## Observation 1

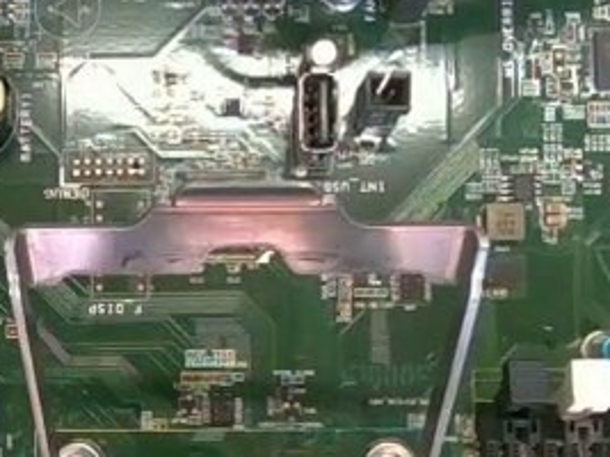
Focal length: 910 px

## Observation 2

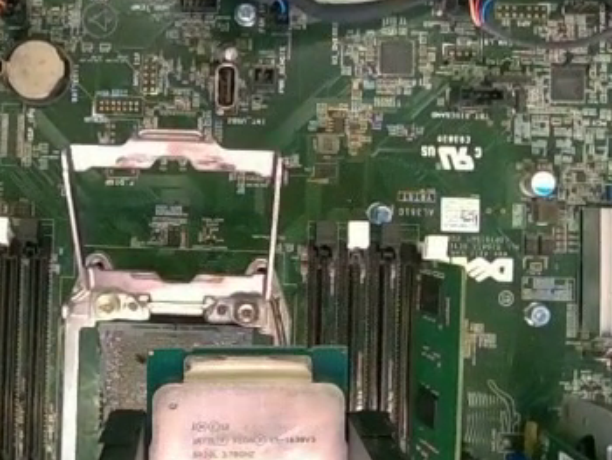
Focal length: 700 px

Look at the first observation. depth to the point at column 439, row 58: 17.6 centimeters
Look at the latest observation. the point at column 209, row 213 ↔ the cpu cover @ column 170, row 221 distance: 1.3 centimeters
